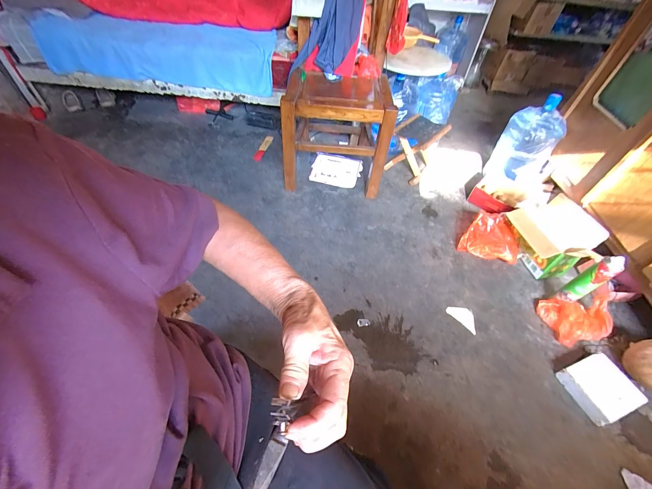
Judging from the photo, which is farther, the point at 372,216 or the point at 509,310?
the point at 372,216

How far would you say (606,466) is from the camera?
80.3 centimetres

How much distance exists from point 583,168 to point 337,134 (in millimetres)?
1238

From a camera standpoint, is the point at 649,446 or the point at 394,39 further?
the point at 394,39

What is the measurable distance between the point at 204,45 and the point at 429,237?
4.695 ft

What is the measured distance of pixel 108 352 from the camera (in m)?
0.190

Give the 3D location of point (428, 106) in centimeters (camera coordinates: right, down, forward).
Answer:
(57.3, -77.1, 156.9)

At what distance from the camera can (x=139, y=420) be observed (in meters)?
0.198

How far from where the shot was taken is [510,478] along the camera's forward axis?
0.790 meters

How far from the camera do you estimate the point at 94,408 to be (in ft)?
0.582

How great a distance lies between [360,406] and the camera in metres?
0.901

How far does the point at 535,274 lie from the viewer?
1.213 metres

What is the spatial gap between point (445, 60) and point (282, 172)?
96.1cm

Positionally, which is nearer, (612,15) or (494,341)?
(494,341)

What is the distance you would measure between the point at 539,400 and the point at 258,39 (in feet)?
6.337

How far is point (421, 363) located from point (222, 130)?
164.4 cm

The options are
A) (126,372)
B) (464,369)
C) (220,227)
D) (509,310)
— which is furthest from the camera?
(509,310)

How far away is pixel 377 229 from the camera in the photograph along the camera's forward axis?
136.0cm

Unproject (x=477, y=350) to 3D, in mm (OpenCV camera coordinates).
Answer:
(547, 384, 1013)

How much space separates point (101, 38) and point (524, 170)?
2.162 metres

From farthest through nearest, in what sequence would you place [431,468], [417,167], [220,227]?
[417,167], [431,468], [220,227]

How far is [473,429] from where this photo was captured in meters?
0.869

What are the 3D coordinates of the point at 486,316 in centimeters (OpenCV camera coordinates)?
(62.5, 28.2, 109.2)
